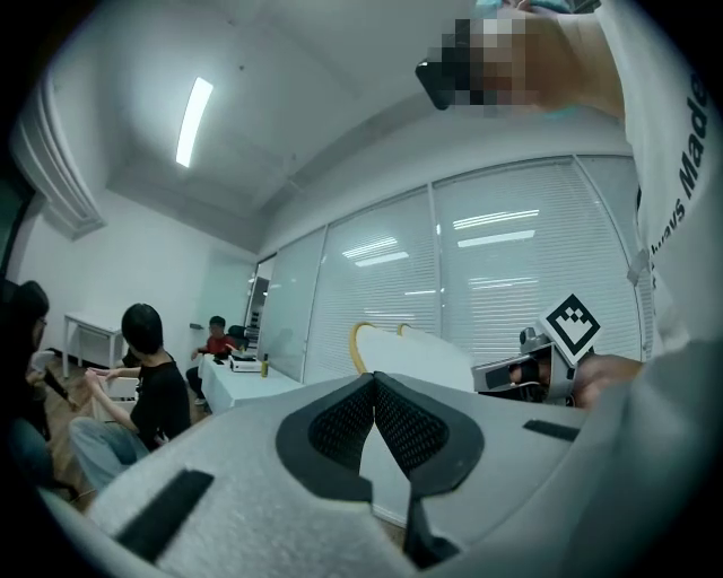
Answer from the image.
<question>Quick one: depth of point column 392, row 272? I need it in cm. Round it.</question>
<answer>About 109 cm</answer>
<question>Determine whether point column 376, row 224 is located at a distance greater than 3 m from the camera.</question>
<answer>No</answer>
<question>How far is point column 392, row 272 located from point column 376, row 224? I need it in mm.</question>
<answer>About 466 mm</answer>
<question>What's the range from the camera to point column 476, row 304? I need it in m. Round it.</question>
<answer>About 0.76 m</answer>
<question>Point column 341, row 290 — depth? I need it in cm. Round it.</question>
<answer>About 131 cm</answer>
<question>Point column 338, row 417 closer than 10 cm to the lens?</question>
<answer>Yes</answer>
